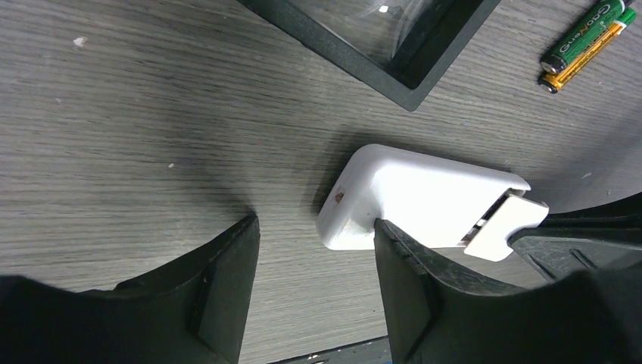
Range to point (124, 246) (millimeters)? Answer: about 132 mm
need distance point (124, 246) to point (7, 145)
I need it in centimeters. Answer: about 5.4 cm
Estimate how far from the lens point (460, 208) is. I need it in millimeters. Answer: about 179 mm
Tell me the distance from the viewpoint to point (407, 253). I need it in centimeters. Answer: about 9.7 cm
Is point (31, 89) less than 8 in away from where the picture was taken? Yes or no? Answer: yes
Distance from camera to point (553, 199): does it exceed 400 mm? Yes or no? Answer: no
